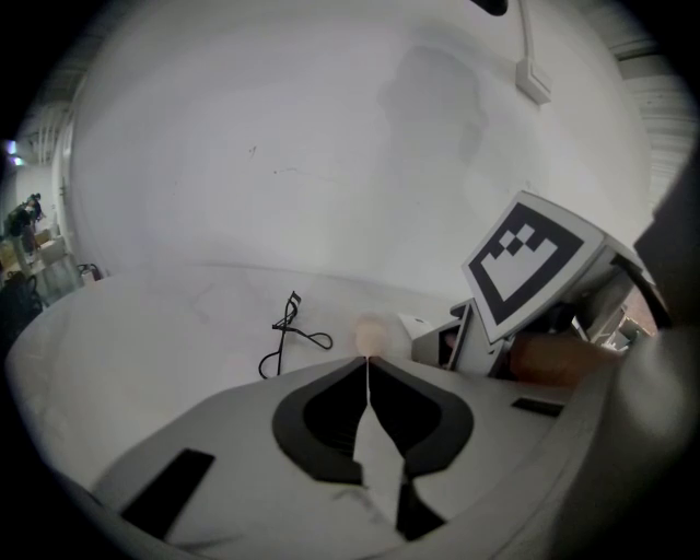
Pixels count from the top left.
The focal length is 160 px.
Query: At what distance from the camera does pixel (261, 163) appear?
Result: 23.3 cm
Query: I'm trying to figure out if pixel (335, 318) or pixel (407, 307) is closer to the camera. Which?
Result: pixel (335, 318)
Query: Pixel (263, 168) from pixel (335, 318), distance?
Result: 28.5 cm
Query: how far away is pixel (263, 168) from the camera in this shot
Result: 23.7 cm
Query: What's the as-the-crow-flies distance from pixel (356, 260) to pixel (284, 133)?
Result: 26.3 cm
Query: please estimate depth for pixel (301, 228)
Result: 28.1 cm
